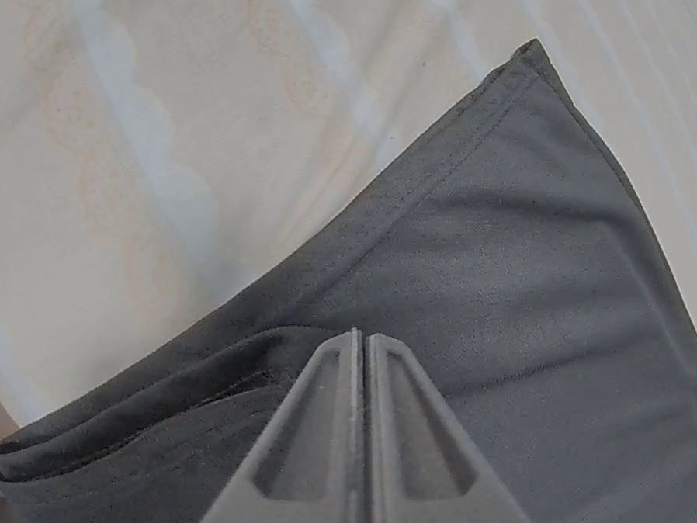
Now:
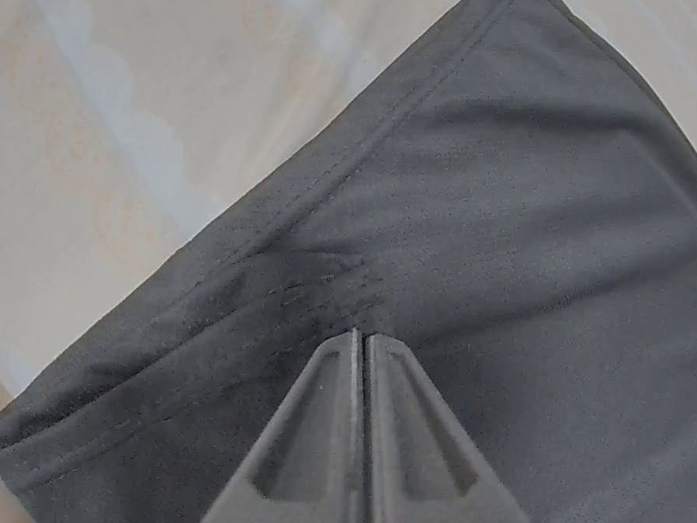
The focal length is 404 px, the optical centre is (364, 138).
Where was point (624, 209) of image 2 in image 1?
[590, 294]
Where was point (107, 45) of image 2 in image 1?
[150, 90]
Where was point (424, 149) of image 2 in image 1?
[433, 231]
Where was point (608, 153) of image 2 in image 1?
[585, 242]
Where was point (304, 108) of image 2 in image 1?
[333, 181]
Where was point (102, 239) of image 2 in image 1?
[133, 289]
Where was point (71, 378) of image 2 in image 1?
[95, 419]
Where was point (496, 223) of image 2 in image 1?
[484, 302]
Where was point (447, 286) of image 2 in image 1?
[436, 356]
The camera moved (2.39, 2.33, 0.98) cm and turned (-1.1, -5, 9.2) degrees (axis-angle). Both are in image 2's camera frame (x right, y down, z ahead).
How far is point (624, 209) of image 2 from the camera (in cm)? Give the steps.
Match in image 1: (590, 294)
Lens distortion: too large to triangulate
Depth: about 16.4 cm
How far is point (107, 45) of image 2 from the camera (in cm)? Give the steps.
Match in image 1: (150, 90)
Lens distortion: too large to triangulate
Depth: about 11.9 cm
